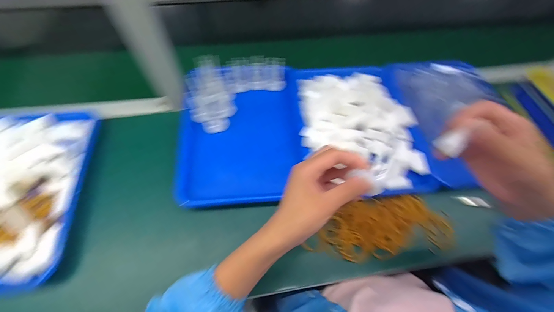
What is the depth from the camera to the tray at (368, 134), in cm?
50.8
